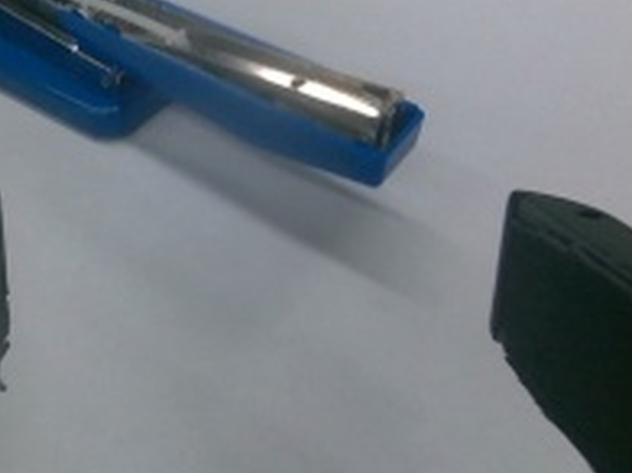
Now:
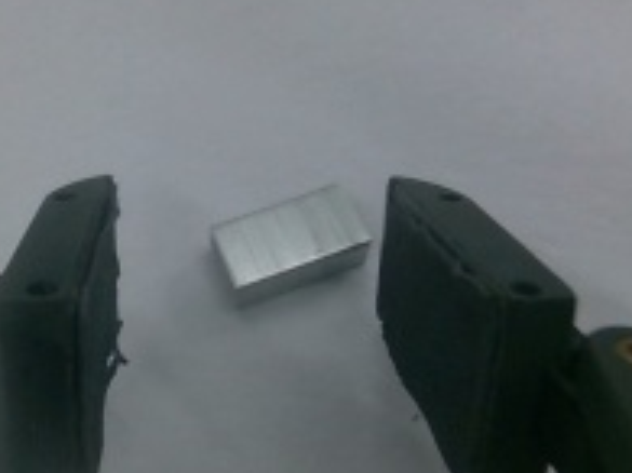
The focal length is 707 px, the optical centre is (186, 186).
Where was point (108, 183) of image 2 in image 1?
on the gripper
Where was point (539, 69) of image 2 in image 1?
out of view
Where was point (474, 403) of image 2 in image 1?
on the gripper
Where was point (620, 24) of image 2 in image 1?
[491, 451]
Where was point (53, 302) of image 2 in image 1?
on the gripper
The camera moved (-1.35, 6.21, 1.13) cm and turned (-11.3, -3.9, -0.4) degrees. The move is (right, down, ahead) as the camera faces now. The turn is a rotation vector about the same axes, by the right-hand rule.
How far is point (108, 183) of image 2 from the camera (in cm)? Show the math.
Match in image 1: it moves with the camera, so can't triangulate
Estimated depth ≈ 9.7 cm
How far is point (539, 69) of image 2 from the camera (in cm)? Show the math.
Match in image 1: out of view, so can't triangulate
Estimated depth ≈ 14.2 cm
